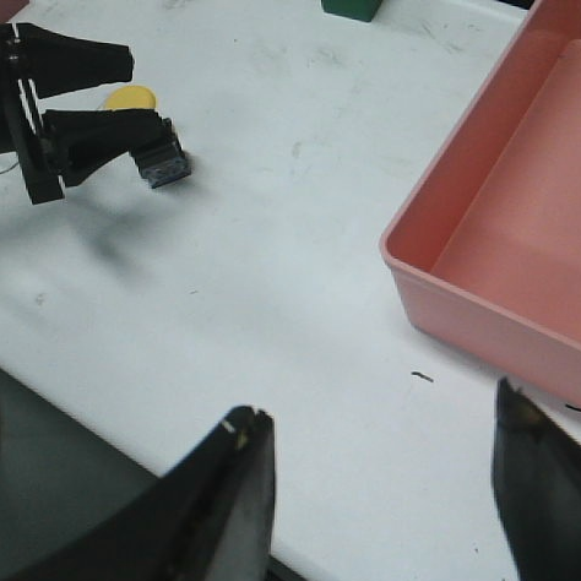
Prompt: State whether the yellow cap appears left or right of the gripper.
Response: Left.

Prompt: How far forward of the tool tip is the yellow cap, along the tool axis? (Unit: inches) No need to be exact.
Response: 14 in.

